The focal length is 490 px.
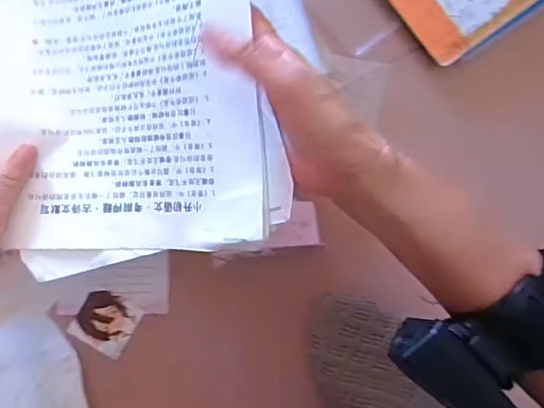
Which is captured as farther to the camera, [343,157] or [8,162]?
[8,162]

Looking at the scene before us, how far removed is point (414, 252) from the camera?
30.9 centimetres

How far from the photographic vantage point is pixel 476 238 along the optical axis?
1.000 feet

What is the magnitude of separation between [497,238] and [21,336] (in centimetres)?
35.6

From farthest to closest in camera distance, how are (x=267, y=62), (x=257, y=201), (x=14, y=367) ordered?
(x=14, y=367) > (x=257, y=201) > (x=267, y=62)

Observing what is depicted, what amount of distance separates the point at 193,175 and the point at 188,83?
0.207ft

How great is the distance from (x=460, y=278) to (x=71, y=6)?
32.2cm

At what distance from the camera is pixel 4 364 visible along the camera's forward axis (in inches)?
15.61

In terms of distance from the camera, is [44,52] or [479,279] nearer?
[479,279]

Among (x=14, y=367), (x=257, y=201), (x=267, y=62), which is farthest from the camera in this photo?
(x=14, y=367)

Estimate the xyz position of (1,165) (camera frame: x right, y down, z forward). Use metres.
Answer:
(-0.197, -0.027, 0.333)

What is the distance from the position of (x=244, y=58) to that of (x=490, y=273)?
0.175m

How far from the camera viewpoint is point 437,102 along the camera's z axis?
47.1cm

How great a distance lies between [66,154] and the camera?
0.350 meters

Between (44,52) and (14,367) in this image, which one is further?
(14,367)

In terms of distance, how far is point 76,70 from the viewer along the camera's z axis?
34.8 centimetres

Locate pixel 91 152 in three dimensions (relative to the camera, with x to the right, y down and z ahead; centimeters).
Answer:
(-13.6, -3.9, 35.2)

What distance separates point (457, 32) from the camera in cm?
44.5

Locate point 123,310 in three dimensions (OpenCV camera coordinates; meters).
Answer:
(-0.131, 0.090, 0.432)

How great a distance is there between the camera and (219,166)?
330 mm

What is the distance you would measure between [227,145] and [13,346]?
0.251m

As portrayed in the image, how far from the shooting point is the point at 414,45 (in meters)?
0.451

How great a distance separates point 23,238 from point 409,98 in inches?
13.63
